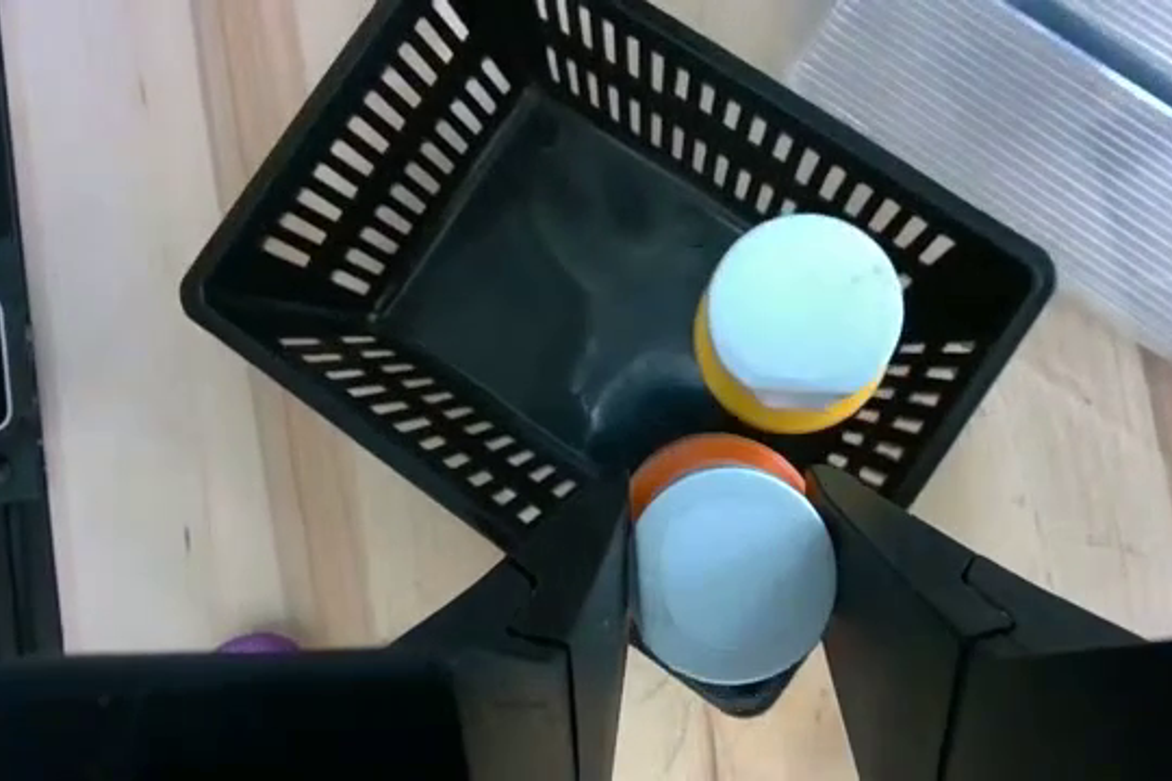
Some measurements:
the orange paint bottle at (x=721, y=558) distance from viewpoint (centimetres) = 8.6
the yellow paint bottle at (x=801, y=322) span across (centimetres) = 2.7
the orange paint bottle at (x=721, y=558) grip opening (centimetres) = 2.5
